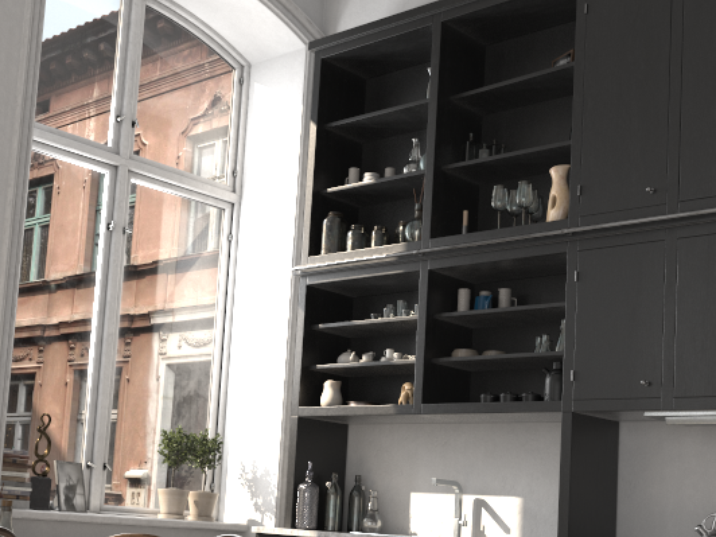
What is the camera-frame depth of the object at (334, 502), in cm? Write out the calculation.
Opposite edges: (335, 474), (332, 531)
Physical size parallel to the image plane ≈ 30.2 cm
Size in pixels = √((335 − 332)² + (531 − 474)²) = 57 px
Focal length ≈ 1190 px
Distance = focal length × physical size / size in pixels = 1190 × 30.2 / 57 = 630.5 cm
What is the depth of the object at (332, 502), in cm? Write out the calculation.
Opposite edges: (334, 472), (332, 531)
Physical size parallel to the image plane ≈ 30.8 cm
Size in pixels = √((334 − 332)² + (531 − 472)²) = 59 px
Distance = focal length × physical size / size in pixels = 1190 × 30.8 / 59 = 621.2 cm
